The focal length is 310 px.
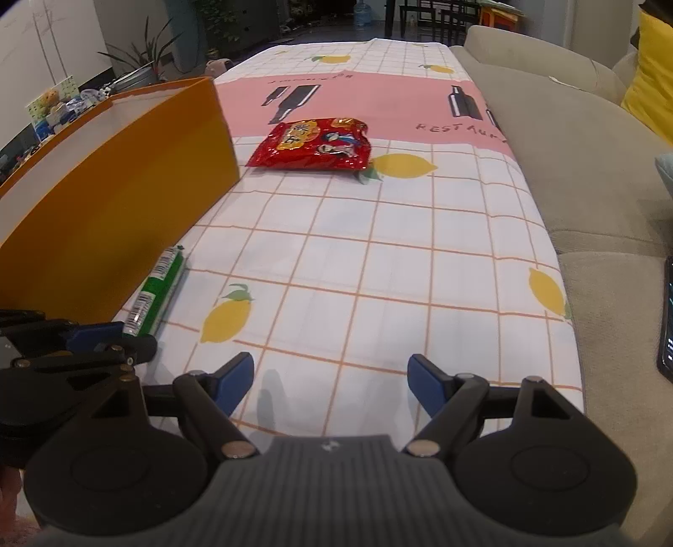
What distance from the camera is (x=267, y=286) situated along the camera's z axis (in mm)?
215

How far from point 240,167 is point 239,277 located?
155 millimetres

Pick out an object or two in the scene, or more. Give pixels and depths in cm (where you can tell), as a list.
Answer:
- lemon-print tablecloth (378, 252): 22.5 cm
- yellow cushion (651, 92)
- beige sofa (589, 168): 29.8 cm
- box (114, 197): 17.7 cm
- dark phone (666, 324)

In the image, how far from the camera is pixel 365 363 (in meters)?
0.176

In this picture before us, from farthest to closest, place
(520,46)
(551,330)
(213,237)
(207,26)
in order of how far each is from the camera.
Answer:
(207,26), (520,46), (213,237), (551,330)

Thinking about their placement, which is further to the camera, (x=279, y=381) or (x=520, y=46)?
(x=520, y=46)

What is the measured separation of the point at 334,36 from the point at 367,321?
12.487ft

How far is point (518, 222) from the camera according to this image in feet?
0.760

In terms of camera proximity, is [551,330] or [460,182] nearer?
[551,330]

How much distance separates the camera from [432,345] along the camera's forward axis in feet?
0.586

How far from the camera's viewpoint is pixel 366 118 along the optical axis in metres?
0.365

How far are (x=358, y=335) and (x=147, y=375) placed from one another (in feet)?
0.470

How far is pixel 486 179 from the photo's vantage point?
26.9 centimetres

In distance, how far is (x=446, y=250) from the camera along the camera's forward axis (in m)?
0.221

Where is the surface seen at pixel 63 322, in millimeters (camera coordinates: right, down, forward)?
(-160, 22, 135)

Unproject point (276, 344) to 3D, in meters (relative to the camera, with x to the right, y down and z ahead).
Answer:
(-0.034, 0.037, 0.188)

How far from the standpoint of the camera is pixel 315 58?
61.1cm

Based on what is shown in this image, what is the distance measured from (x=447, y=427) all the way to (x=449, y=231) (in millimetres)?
194
